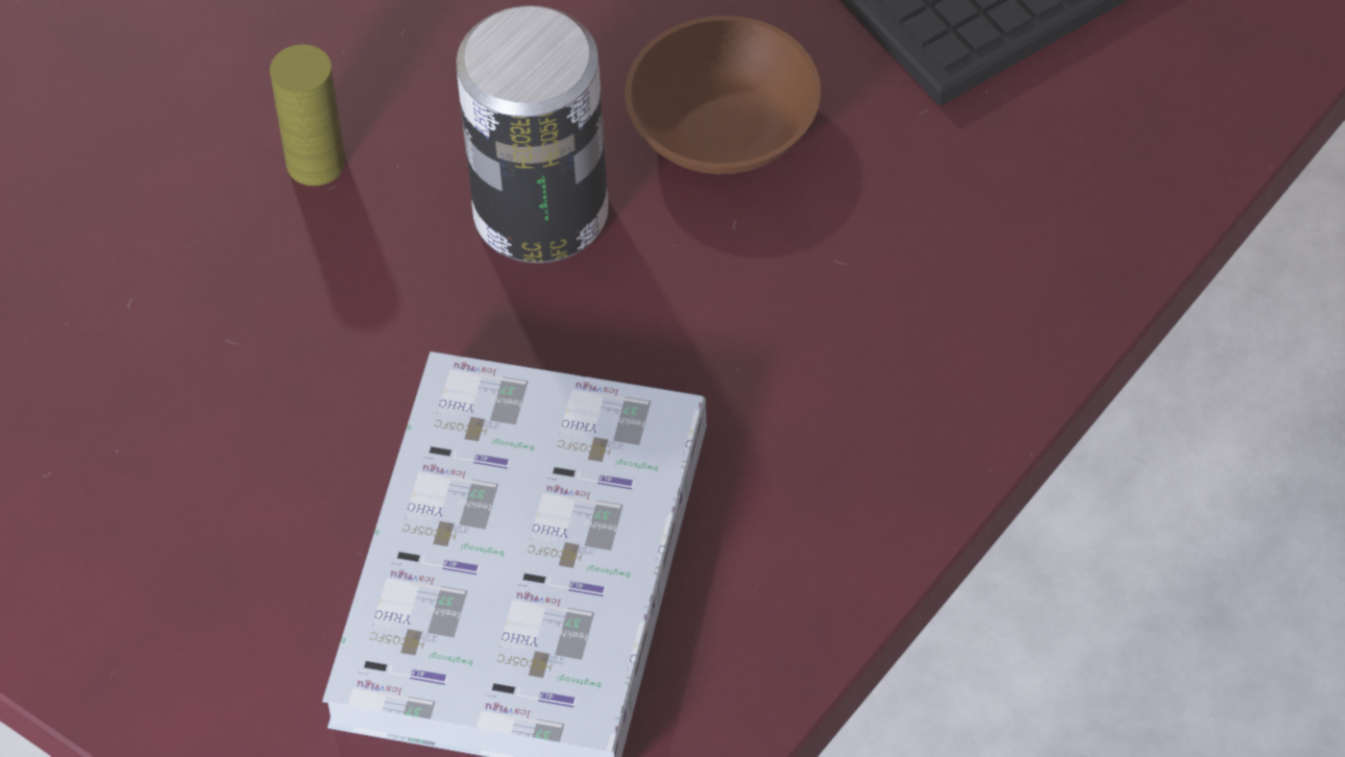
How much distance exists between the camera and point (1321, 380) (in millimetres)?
2786

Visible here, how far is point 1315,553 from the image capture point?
8.874 ft

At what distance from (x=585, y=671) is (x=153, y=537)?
0.733ft

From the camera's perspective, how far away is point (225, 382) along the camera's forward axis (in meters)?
1.90

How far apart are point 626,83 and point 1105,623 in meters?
0.85

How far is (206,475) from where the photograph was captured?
1865 millimetres

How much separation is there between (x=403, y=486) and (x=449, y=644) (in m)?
0.09

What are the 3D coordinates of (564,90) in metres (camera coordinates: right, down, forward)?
(-0.050, -0.133, 1.835)

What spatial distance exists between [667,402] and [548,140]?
0.440 ft

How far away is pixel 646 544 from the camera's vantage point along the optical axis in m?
1.81

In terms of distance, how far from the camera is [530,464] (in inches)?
72.20

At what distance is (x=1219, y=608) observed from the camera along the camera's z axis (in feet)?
8.80

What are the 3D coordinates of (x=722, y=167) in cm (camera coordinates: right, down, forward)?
(2.4, -10.2, 192.4)

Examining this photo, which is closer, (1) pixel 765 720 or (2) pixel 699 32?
(1) pixel 765 720

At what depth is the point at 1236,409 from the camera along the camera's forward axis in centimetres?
277.4

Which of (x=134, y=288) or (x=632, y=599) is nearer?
(x=632, y=599)
